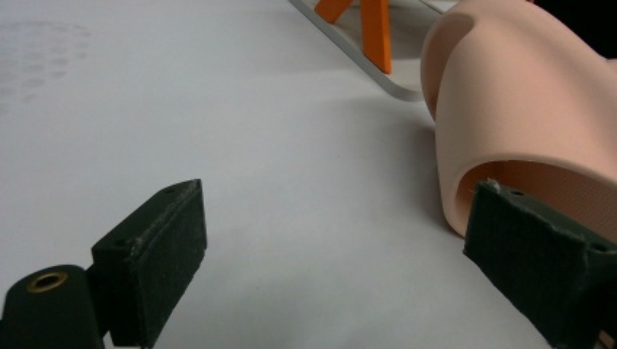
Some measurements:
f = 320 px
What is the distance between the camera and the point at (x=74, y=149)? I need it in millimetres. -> 181
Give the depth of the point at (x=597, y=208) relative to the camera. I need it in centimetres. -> 15.8
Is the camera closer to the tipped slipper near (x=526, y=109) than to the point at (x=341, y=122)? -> Yes
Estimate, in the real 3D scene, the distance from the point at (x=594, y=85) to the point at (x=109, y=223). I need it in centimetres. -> 23.8
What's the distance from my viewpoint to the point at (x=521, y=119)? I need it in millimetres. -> 142
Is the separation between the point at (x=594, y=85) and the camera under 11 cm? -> No
